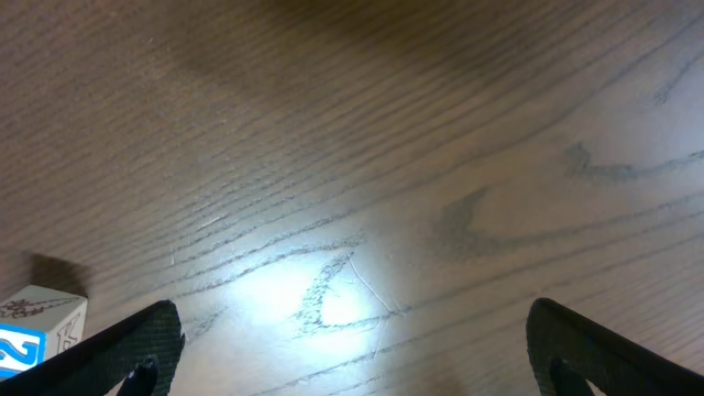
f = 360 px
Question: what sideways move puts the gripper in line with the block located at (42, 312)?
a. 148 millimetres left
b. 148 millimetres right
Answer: a

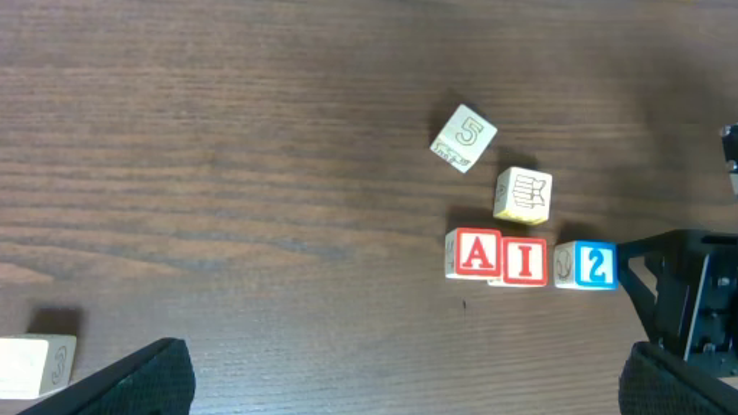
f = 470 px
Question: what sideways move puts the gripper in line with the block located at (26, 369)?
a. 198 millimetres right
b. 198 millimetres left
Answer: b

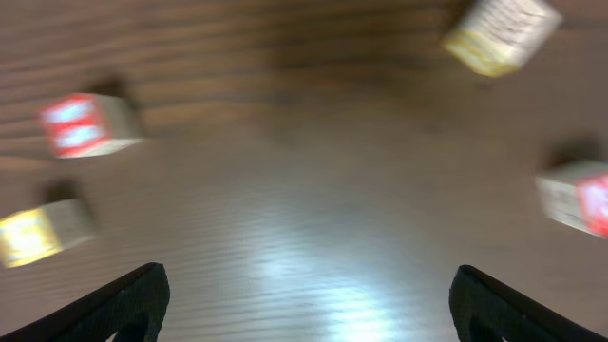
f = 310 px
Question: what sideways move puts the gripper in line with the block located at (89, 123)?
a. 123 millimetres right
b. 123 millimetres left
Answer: b

